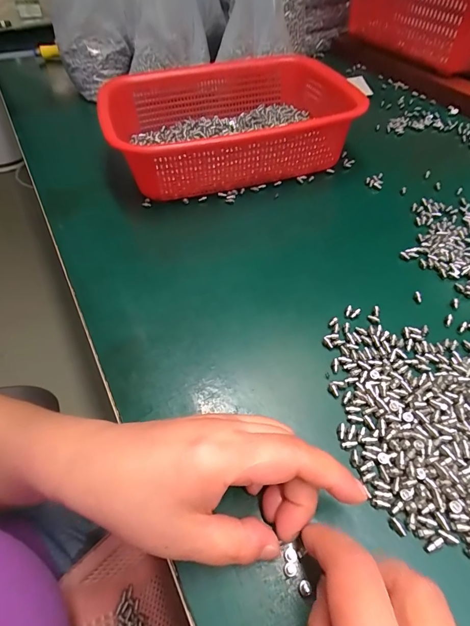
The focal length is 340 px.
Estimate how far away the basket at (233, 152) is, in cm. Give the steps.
Edge pixels: (107, 142), (369, 101)
Actual span ≈ 32.7 cm
Apparent span = sqrt((369 - 107)^2 + (142 - 101)^2) = 265 px
Depth = focal length * actual span / apparent span = 340 * 32.7 / 265 = 42.0 cm
